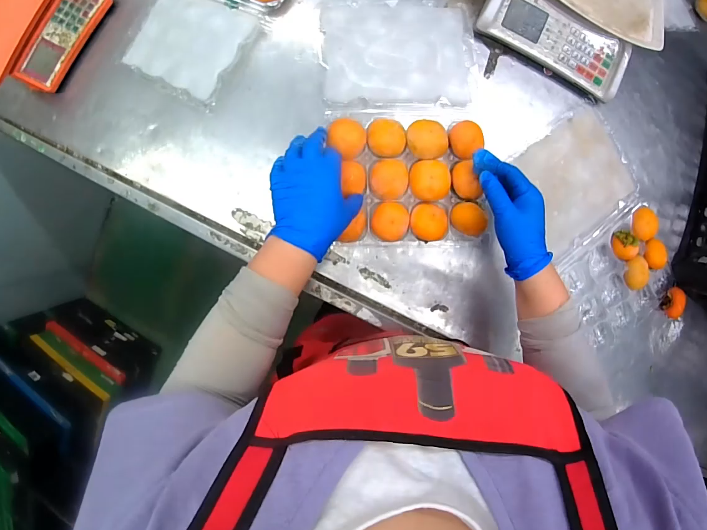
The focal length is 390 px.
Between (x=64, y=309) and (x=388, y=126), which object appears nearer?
(x=388, y=126)

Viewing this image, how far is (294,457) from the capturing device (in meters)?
0.202

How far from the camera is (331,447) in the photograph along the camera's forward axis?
0.674ft

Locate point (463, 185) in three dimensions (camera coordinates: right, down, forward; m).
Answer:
(0.140, -0.100, 0.468)

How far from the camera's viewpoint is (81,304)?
125.3 cm

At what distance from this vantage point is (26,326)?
0.947m

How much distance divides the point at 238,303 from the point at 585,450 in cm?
32.3

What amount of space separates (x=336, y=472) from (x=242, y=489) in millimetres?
53

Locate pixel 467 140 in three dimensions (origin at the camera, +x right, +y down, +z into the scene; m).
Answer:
(0.149, -0.157, 0.458)

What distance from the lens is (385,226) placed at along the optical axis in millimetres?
478

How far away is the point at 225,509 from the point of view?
17.0 cm

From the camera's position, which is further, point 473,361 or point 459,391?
point 473,361

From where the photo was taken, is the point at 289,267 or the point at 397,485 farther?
the point at 289,267

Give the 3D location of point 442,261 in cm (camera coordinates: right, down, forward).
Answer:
(12.4, -0.5, 52.6)

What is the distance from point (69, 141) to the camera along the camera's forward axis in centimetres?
49.7

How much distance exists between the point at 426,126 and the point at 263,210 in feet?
0.796

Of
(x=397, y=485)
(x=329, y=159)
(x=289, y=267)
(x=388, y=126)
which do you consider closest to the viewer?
(x=397, y=485)

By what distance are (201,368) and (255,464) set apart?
17.3 centimetres

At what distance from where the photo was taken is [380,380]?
0.833ft

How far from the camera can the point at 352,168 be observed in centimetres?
46.7

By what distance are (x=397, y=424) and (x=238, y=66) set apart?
1.618ft

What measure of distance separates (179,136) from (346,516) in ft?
1.694

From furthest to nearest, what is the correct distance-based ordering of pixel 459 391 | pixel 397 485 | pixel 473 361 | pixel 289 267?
pixel 289 267, pixel 473 361, pixel 459 391, pixel 397 485
